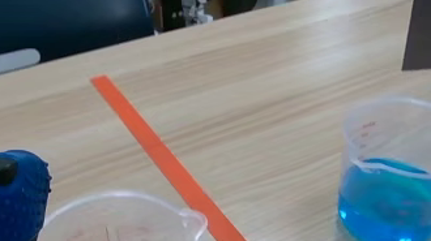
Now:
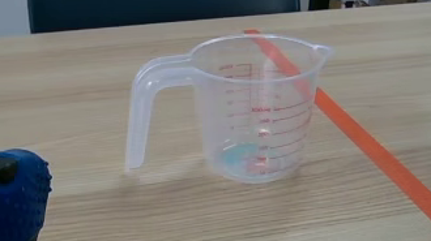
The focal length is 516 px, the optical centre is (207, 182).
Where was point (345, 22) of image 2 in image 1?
[205, 50]
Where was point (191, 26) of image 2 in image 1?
[27, 81]
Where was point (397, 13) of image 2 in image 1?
[259, 27]
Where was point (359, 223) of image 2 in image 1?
out of view
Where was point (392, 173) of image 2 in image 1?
out of view
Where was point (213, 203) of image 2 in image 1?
out of view
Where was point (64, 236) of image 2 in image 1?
out of view
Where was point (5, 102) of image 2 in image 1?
out of view
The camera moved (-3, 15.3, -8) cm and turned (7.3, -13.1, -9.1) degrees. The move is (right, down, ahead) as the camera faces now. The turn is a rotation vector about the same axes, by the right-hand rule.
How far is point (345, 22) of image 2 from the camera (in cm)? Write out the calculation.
In image 1: (205, 50)
Lens distortion: small
Corrected for the turn = (205, 50) rotated by (-7.3, 13.1, 9.1) degrees = (339, 126)
Parallax in y = 126 - 22 = 104 px
Pixels from centre = 126 - 182 = -56 px
Depth = (focal length * move down - pixels from centre * move ahead) / parallax = (516 * 15.3 - (-56) * (-8)) / 104 = (7894.8 - 448) / 104 = 7446.8 / 104 = 71.6 cm
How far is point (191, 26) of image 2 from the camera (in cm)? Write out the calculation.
In image 1: (27, 81)
Lens distortion: small
Corrected for the turn = (27, 81) rotated by (-7.3, 13.1, 9.1) degrees = (165, 135)
Parallax in y = 135 - 26 = 109 px
Pixels from centre = 135 - 182 = -47 px
Depth = (focal length * move down - pixels from centre * move ahead) / parallax = (516 * 15.3 - (-47) * (-8)) / 109 = (7894.8 - 376) / 109 = 7518.8 / 109 = 69.0 cm
